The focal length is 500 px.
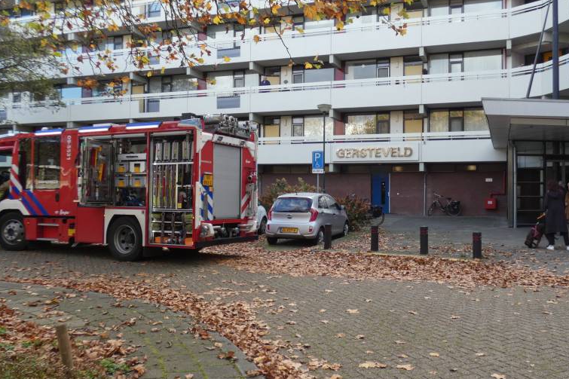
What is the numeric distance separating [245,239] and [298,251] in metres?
2.36

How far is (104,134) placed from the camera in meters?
11.3

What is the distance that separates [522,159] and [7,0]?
60.6ft

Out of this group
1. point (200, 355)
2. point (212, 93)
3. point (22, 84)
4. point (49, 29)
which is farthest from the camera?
point (212, 93)

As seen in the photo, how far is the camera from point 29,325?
5.35 metres

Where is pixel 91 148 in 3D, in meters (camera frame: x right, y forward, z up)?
(-4.44, 11.55, 0.96)

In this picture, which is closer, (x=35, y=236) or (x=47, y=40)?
(x=47, y=40)

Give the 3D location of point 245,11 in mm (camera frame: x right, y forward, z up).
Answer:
(-550, 7034, 2497)

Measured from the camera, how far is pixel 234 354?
468cm

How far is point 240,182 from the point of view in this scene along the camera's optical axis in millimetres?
11948

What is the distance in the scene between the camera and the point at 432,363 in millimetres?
4739

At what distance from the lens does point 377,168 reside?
29213 millimetres

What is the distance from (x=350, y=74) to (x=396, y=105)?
3821 millimetres

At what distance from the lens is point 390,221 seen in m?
23.3

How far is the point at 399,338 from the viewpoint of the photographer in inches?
215

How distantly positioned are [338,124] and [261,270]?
20603mm

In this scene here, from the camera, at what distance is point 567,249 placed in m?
12.8

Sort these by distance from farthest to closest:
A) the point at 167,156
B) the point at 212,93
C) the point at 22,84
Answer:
the point at 212,93, the point at 22,84, the point at 167,156

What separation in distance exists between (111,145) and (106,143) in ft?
0.54

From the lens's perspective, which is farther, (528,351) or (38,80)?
(38,80)

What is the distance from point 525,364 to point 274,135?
2740 centimetres

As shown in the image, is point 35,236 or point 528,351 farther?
point 35,236

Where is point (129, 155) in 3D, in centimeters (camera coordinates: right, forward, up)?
(-346, 1120, 76)
